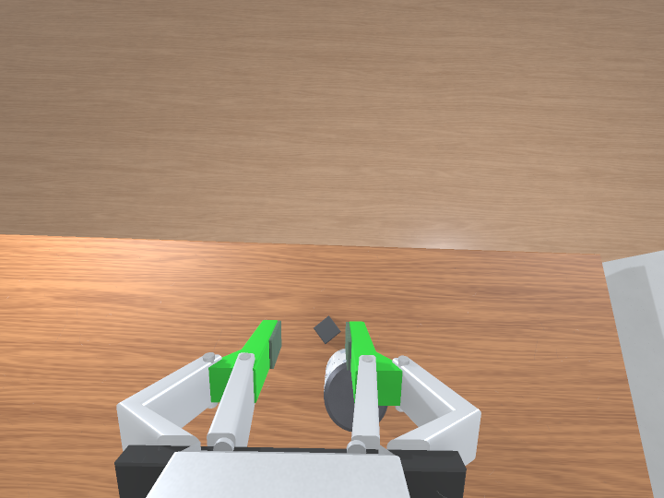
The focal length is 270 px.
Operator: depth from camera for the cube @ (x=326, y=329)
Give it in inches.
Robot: approx. 14.6 in
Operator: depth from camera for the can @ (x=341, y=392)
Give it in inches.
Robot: approx. 10.5 in
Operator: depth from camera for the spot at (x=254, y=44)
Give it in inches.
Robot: approx. 63.8 in
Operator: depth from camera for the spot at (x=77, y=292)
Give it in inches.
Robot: approx. 16.1 in
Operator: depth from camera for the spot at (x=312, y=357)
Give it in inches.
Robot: approx. 15.3 in
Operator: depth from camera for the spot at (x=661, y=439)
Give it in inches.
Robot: approx. 16.9 in
